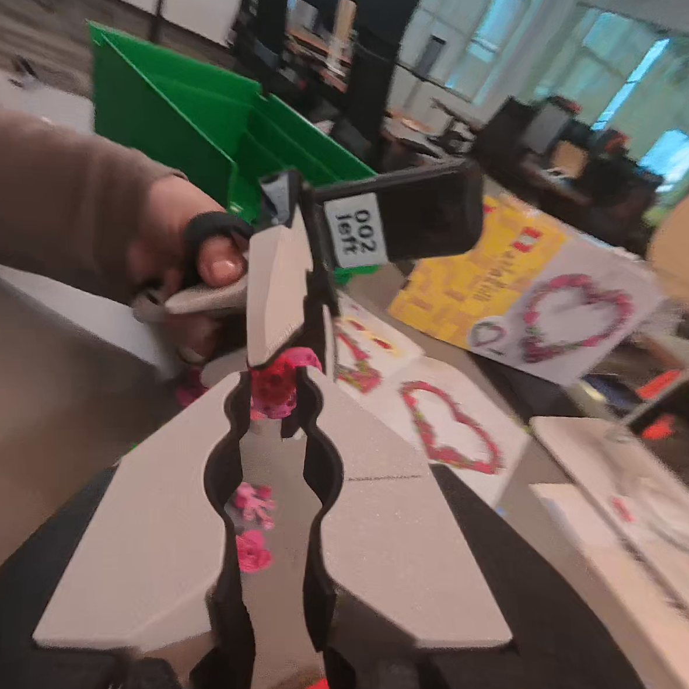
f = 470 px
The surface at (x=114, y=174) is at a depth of 258 millimeters.
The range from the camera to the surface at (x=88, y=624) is 56 millimeters.
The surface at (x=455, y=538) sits 79 millimeters from the camera.
